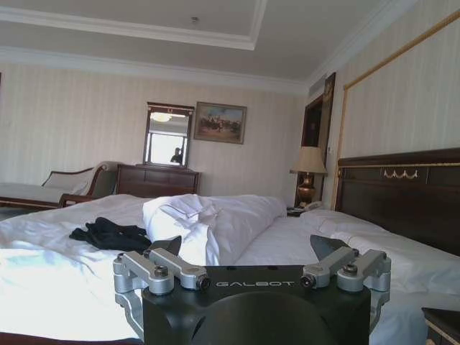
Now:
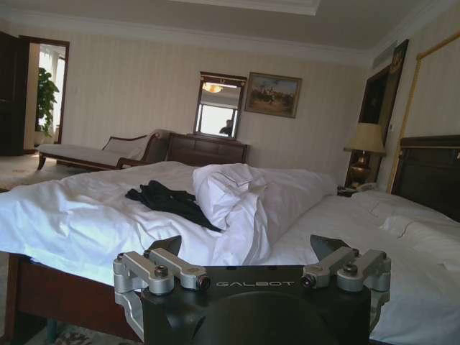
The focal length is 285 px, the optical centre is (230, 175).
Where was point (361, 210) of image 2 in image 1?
[309, 228]
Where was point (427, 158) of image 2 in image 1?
[361, 176]
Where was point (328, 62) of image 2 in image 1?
[269, 91]
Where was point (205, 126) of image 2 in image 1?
[154, 156]
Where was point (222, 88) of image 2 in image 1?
[170, 117]
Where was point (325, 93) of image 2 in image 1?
[269, 120]
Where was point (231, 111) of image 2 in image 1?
[181, 138]
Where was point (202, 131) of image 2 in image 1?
[152, 160]
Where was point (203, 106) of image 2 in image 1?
[151, 134]
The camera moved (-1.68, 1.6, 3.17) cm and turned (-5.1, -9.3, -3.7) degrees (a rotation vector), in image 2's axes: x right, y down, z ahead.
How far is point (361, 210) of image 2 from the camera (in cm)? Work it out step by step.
Same point in image 1: (309, 228)
Lens distortion: small
Corrected for the turn = (309, 228) rotated by (5.1, 9.3, 3.7) degrees = (357, 211)
Parallax in x = 357 - 361 = -4 px, too small to triangulate
Depth ≈ 196.3 cm
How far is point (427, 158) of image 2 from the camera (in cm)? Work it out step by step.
Same point in image 1: (361, 176)
Lens distortion: small
Corrected for the turn = (361, 176) rotated by (5.1, 9.3, 3.7) degrees = (423, 160)
Parallax in x = 423 - 427 = -4 px, too small to triangulate
Depth ≈ 207.4 cm
